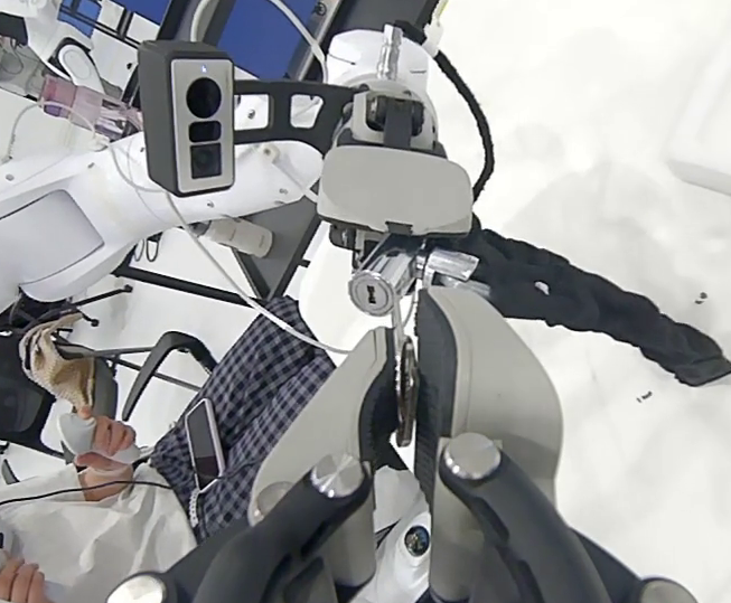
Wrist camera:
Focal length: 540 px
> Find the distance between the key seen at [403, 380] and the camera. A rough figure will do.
I'd say 12 centimeters.
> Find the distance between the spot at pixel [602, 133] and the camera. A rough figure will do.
I'd say 45 centimeters.
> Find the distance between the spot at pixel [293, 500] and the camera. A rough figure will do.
I'd say 8 centimeters.
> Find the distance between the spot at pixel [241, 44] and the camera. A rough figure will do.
I'd say 211 centimeters.
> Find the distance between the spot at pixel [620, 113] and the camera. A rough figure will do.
I'd say 44 centimeters.
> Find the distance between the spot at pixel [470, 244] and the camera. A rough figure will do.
I'd say 22 centimeters.
